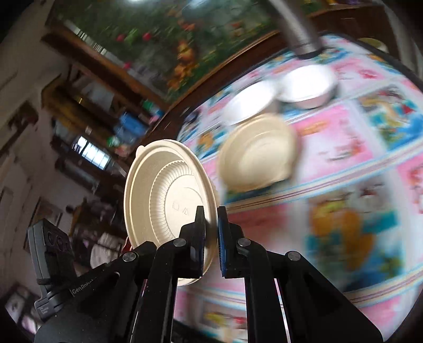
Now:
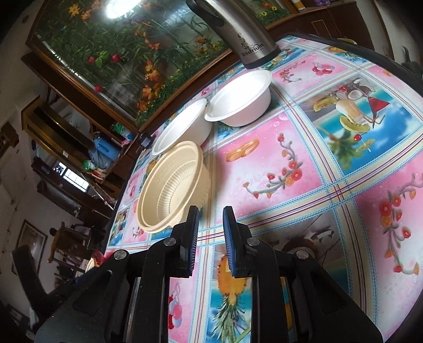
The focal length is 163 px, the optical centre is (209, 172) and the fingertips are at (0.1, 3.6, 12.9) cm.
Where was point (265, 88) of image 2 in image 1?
[332, 83]
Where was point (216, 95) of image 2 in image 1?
[283, 80]
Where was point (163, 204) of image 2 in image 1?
[240, 168]
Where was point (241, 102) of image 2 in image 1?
[313, 90]
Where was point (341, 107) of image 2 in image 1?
[383, 107]
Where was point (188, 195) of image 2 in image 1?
[288, 155]
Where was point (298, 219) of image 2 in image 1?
[363, 177]
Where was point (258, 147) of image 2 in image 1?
[327, 126]
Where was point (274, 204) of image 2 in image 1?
[346, 167]
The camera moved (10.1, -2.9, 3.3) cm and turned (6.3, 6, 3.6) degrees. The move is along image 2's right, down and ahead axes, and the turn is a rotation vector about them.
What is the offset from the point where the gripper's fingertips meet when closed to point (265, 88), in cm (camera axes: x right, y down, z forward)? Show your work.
Match in image 1: (332, 83)
Lens distortion: too large to triangulate
Estimated depth ≈ 18.5 cm
Right of the camera ≈ 7.4 cm
Down from the camera ≈ -11.1 cm
Offset = (right, down, depth) − fingertips = (7.4, -11.1, 18.5) − (0.1, 3.6, 12.9) = (7.3, -14.7, 5.6) cm
Between the fingers? no
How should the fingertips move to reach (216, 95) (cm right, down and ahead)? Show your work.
Match in image 1: (283, 80)
Lens distortion: too large to triangulate
Estimated depth ≈ 28.3 cm
Right of the camera ≈ 1.3 cm
Down from the camera ≈ -14.5 cm
Offset = (right, down, depth) − fingertips = (1.3, -14.5, 28.3) − (0.1, 3.6, 12.9) = (1.2, -18.1, 15.4) cm
Between the fingers? no
